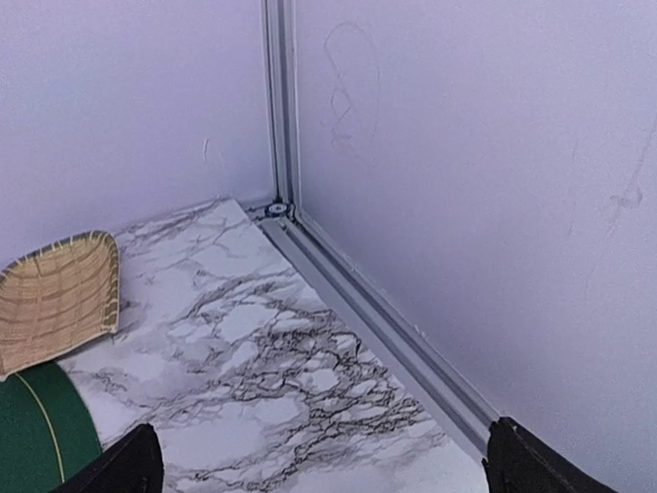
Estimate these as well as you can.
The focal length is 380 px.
How far must I translate sideways so my jaws align with the tan tray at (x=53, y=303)? Left 0.295 m
Depth of the tan tray from the viewer? 0.349 m
